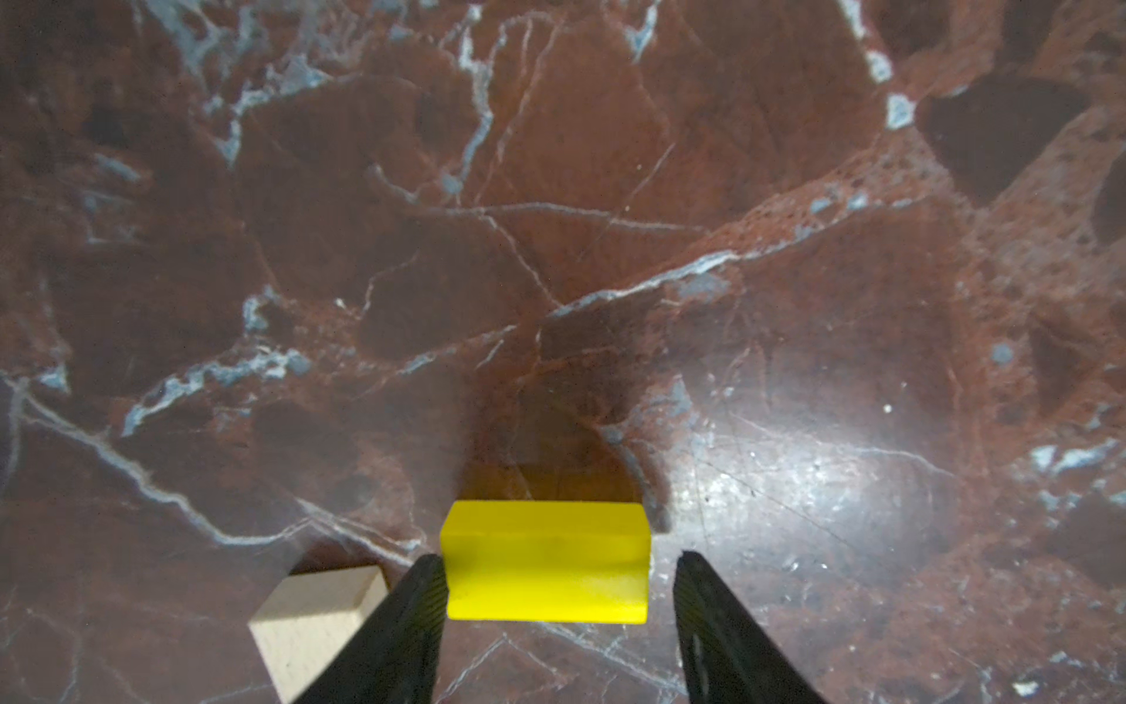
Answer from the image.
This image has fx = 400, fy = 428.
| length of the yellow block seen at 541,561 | 0.048 m |
